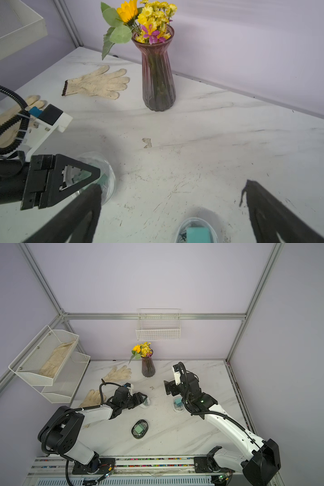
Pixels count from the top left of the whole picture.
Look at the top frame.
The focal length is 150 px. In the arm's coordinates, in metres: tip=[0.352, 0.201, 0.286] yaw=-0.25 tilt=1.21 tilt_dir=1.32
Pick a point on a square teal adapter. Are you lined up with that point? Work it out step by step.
Square teal adapter: pixel (197, 233)
Spot straight below the gripper: (173, 233)
Error right in the picture ≈ 0.043 m
Error up in the picture ≈ -0.002 m
Picture right, in the arm's axes = (cos(yaw), sin(yaw)) = (cos(-0.25), sin(-0.25)) = (0.969, -0.247)
Picture up, in the arm's axes = (-sin(yaw), cos(yaw)) = (0.247, 0.969)
Move = error right × picture right + error up × picture up = 0.043 × (0.969, -0.247) + (-0.002) × (0.247, 0.969) = (0.041, -0.013) m
New position = tip + move = (0.352, 0.201) + (0.041, -0.013) = (0.393, 0.188) m
Length of the move = √(0.041² + (-0.013)²) = 0.043 m
Lined up (within 0.02 m)? 0.043 ≥ 0.02, so no
